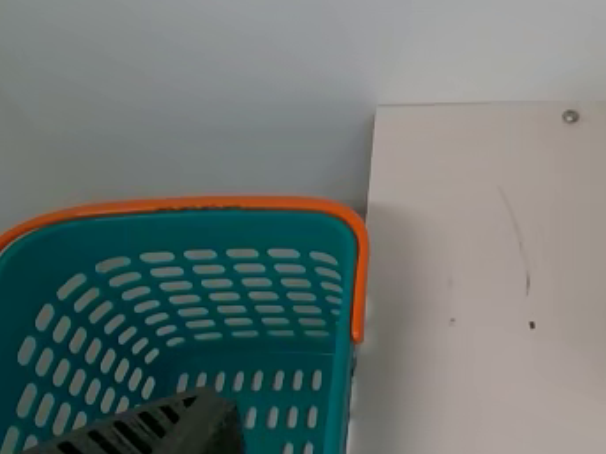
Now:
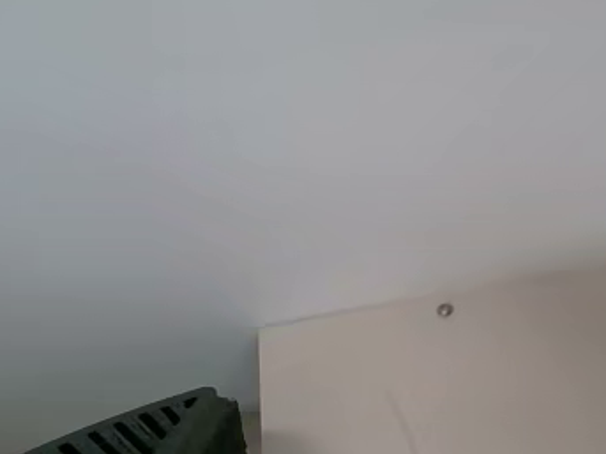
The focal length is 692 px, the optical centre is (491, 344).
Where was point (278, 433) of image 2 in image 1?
[384, 206]
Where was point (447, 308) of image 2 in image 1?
[573, 115]
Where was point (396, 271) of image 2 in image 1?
[529, 63]
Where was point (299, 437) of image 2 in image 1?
[405, 214]
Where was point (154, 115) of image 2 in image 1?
out of view
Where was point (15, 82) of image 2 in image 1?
out of view
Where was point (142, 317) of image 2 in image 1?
[264, 69]
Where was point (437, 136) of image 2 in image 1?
out of view
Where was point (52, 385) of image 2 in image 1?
[165, 135]
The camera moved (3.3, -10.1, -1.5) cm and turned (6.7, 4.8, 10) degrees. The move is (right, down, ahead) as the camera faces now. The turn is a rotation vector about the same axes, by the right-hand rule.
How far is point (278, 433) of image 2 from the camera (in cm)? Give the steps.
Match in image 1: (384, 206)
Lens distortion: small
Without the rotation = (384, 206) rotated by (-6.7, -4.8, -10) degrees = (310, 312)
Shift in y = 312 - 433 = -121 px
Pixels from centre = 312 - 344 = -32 px
Depth = (focal length * move down - pixels from centre * move ahead) / shift = (692 * (-10.1) - (-32) * (-1.5)) / (-121) = (-6989.2 - 48) / (-121) = -7037.2 / (-121) = 58.2 cm
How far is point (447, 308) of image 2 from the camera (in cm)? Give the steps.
Match in image 1: (573, 115)
Lens distortion: small
Without the rotation = (573, 115) rotated by (-6.7, -4.8, -10) degrees = (481, 197)
Shift in y = 197 - 308 = -111 px
Pixels from centre = 197 - 344 = -147 px
Depth = (focal length * move down - pixels from centre * move ahead) / shift = (692 * (-10.1) - (-147) * (-1.5)) / (-111) = (-6989.2 - 220.5) / (-111) = -7209.7 / (-111) = 65.0 cm
